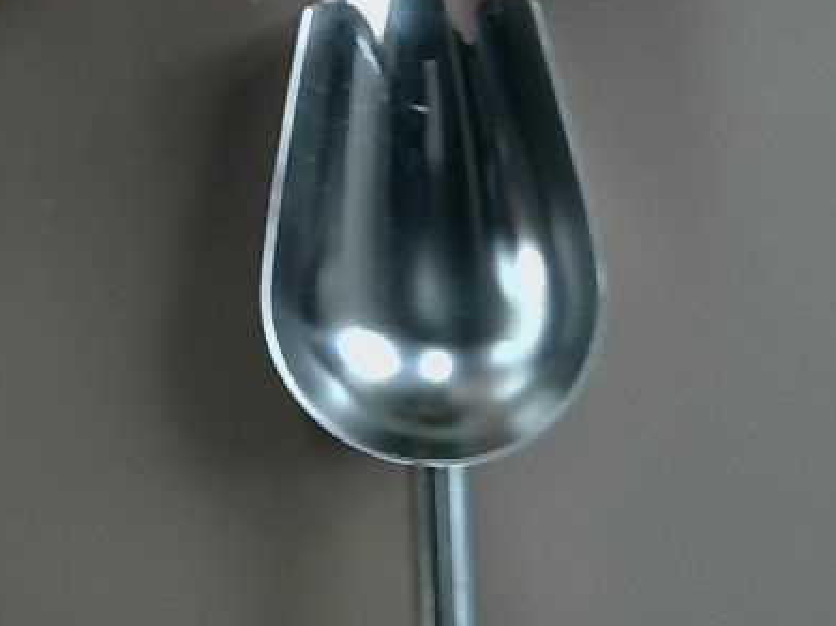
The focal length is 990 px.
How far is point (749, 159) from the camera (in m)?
0.313
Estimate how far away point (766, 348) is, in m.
0.318
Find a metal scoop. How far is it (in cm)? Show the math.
Position in the image: (436, 288)
Edge pixels: (279, 370), (586, 370)
Span in pixels = 586 - 279 = 307 px
Real span ~ 8.9 cm
Distance from the camera = focal length * real span / span in pixels = 990 * 8.9 / 307 = 28.7 cm
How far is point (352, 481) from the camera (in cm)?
33.9
